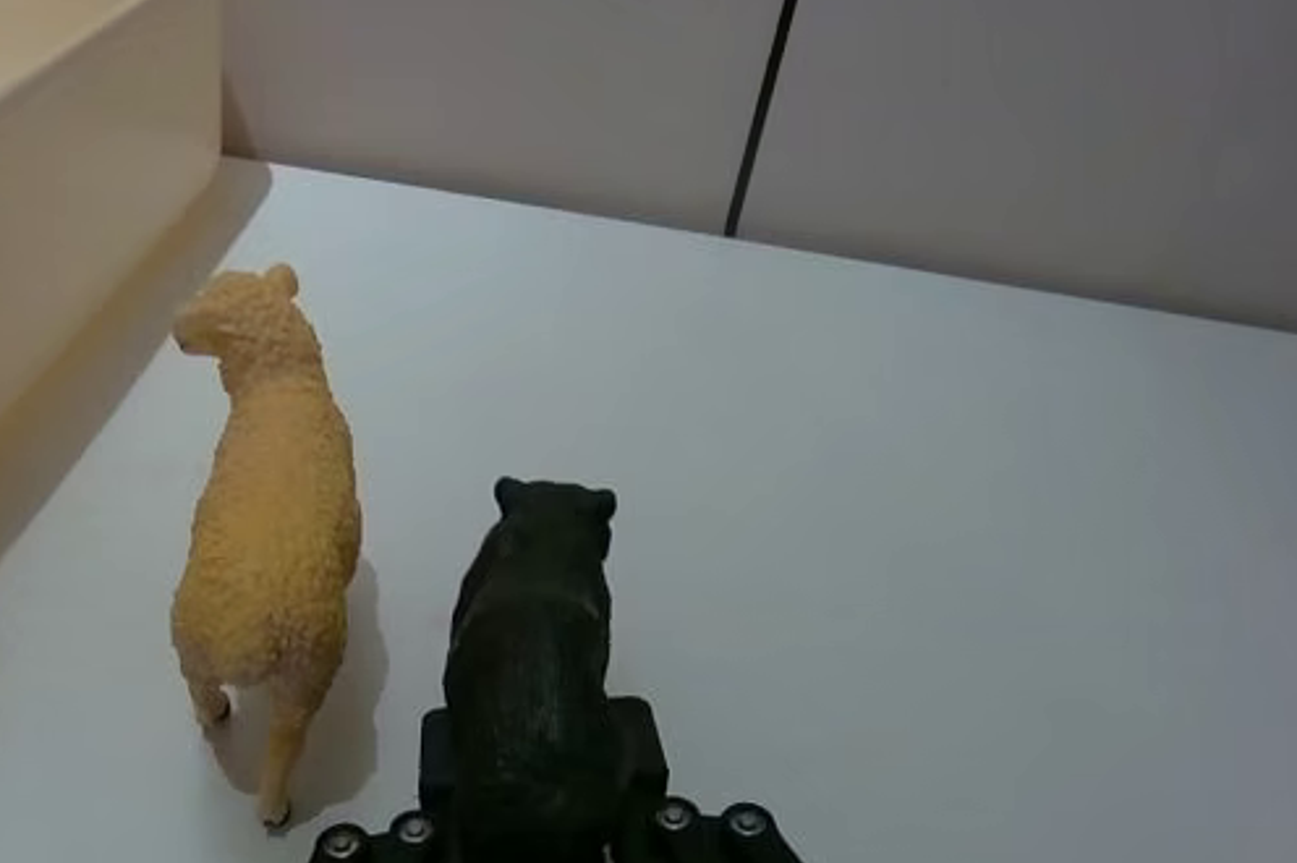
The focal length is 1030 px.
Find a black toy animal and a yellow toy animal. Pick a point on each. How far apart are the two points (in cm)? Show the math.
Black toy animal: at (534, 746), depth ~ 14.7 cm
Yellow toy animal: at (281, 524), depth ~ 16.3 cm
Offset in the image plane ~ 5.1 cm
Depth offset = 16.3 - 14.7 = 1.6 cm
Straight-line distance = sqrt(offset in the image plane**2 + depth offset**2) = sqrt(5.1**2 + 1.6**2) = 5.3 cm
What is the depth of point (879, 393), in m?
0.313
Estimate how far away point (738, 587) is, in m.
0.241
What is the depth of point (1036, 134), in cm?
34.0
